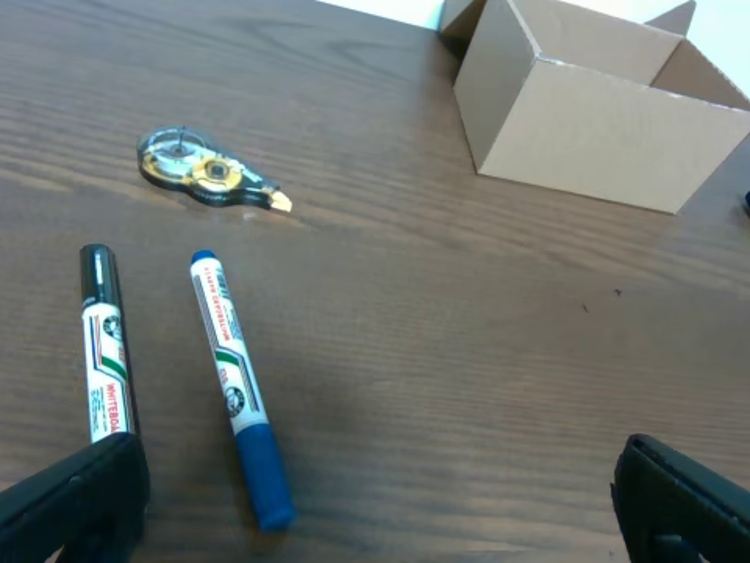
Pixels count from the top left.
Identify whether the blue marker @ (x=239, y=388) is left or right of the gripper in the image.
left
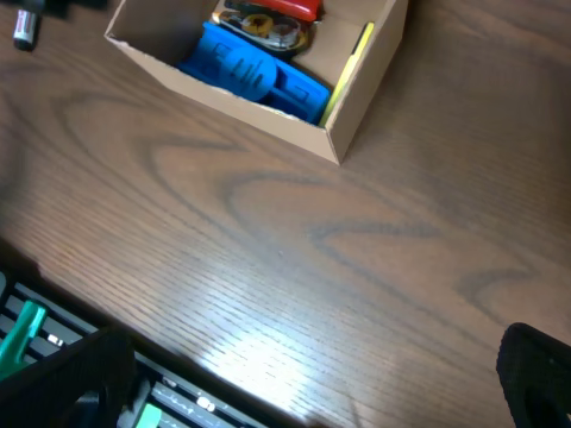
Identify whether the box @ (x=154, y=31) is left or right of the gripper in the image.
left
